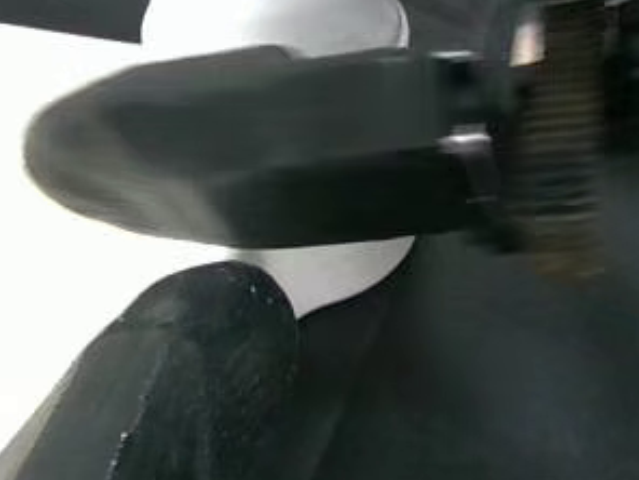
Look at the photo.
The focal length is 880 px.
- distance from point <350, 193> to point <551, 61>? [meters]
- roughly 0.028 metres
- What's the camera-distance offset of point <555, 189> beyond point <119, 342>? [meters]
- roughly 0.024 metres
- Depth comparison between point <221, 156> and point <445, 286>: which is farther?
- point <445, 286>
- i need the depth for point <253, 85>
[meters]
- roughly 0.104 metres
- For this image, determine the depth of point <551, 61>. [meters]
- roughly 0.099 metres
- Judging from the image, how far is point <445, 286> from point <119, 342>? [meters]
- roughly 0.159 metres
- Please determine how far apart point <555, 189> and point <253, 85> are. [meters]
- roughly 0.037 metres
